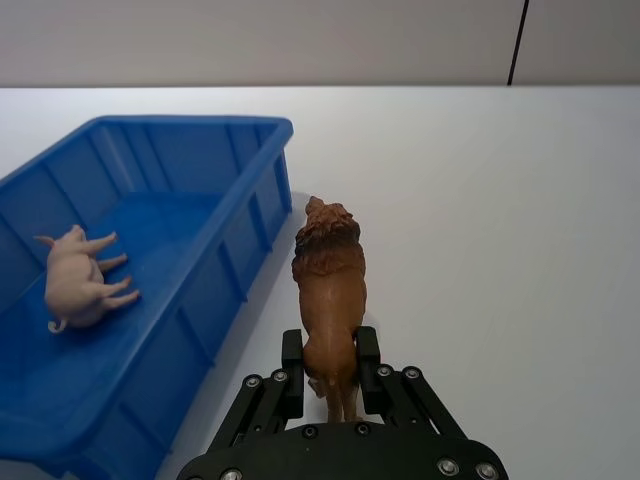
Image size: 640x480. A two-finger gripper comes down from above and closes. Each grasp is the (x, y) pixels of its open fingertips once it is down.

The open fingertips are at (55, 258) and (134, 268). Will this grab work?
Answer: No

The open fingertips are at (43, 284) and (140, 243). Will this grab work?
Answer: Yes

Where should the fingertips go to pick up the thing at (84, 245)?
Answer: [[34, 309], [138, 261]]

